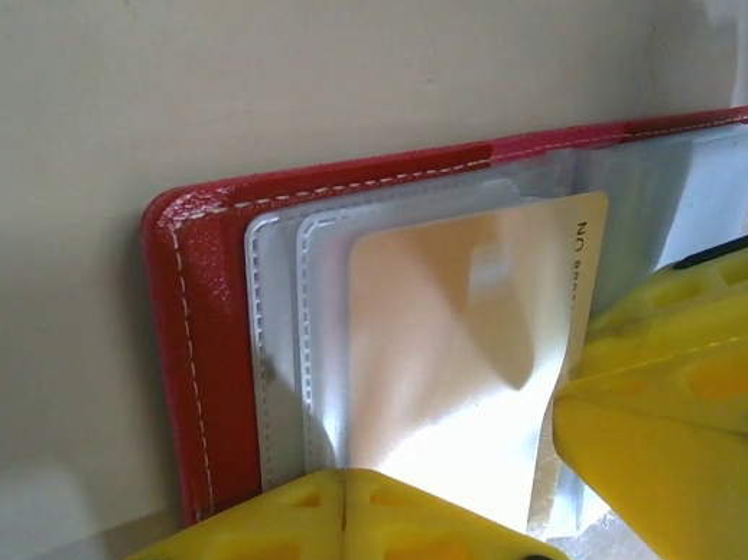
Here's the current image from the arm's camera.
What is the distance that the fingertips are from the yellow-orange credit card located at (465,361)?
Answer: 0.032 metres
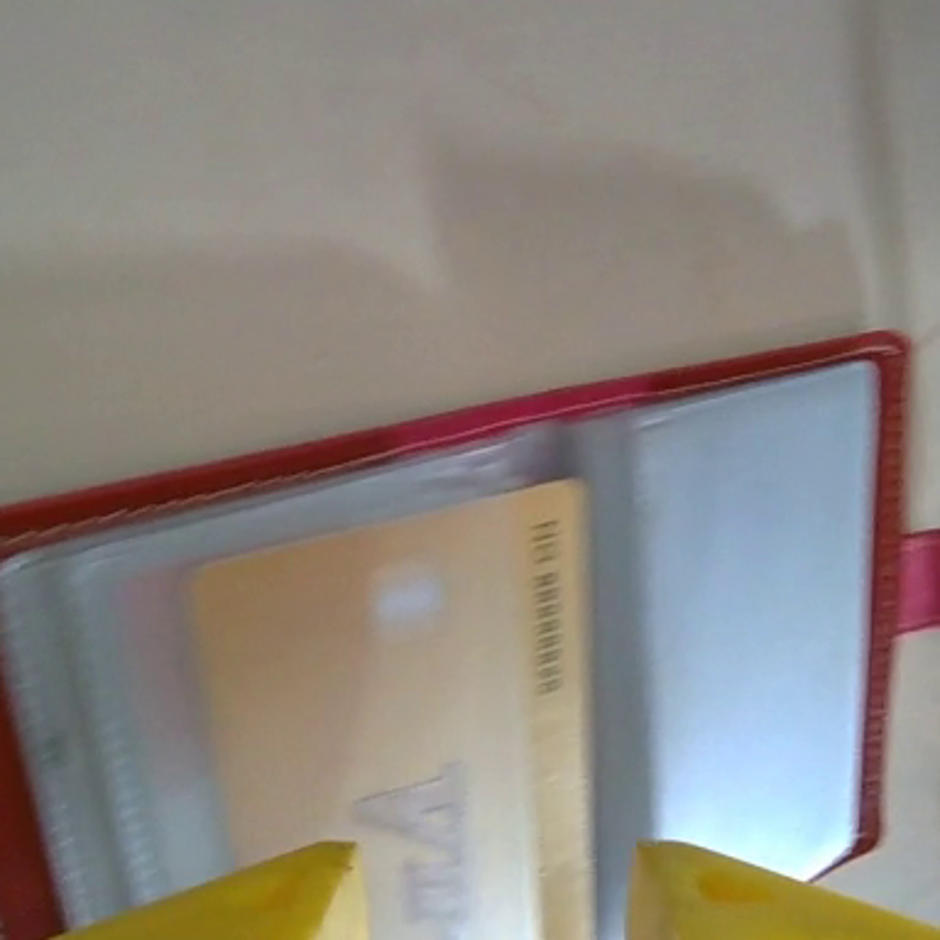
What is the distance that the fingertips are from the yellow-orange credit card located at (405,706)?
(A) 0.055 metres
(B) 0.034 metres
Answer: (B)
